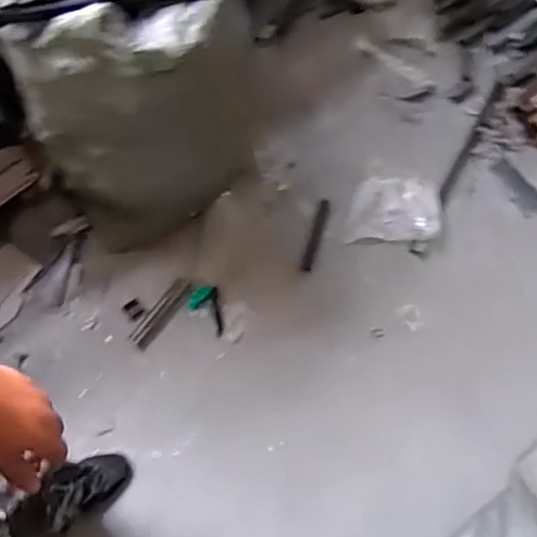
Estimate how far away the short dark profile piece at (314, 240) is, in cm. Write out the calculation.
Opposite edges: (326, 198), (304, 273)
Physical span ≈ 19.6 cm
Apparent span = √((326 − 304)² + (273 − 198)²) = 78 px
Focal length ≈ 620 px
Distance = focal length × physical span ÷ apparent span = 620 × 19.6 ÷ 78 = 155.8 cm
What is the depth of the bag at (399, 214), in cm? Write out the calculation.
Opposite edges: (348, 210), (441, 210)
Physical span ≈ 24.1 cm
Apparent span = 441 − 348 = 93 px
Distance = focal length × physical span ÷ apparent span = 620 × 24.1 ÷ 93 = 160.7 cm
